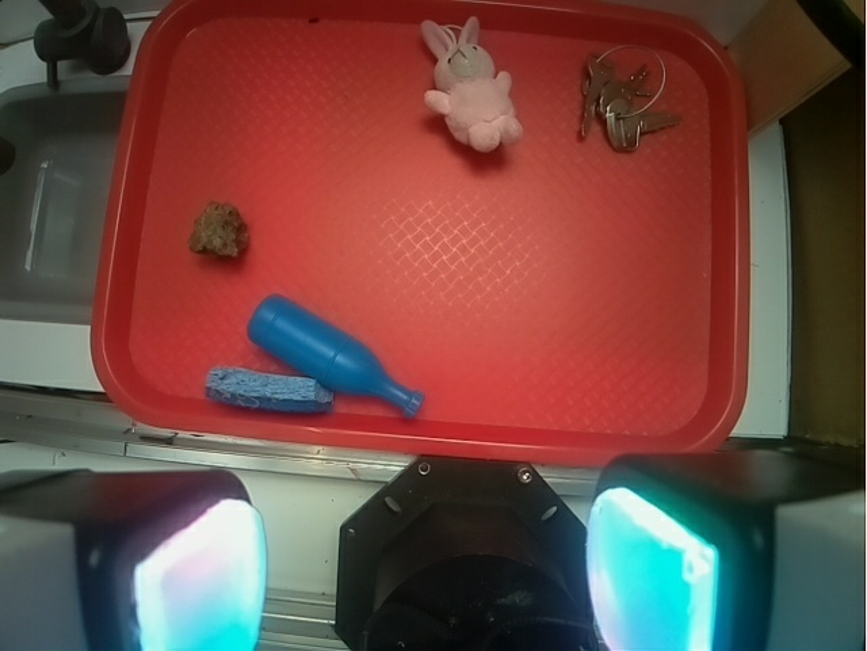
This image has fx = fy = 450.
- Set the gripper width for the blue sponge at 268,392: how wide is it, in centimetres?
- 2.3 cm
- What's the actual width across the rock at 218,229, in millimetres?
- 35 mm
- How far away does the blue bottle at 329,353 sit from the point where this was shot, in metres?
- 0.267 m
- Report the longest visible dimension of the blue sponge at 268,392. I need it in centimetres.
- 7.8 cm
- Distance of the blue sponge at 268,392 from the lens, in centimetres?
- 26.9 cm
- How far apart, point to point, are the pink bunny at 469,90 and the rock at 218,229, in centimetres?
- 18.3 cm
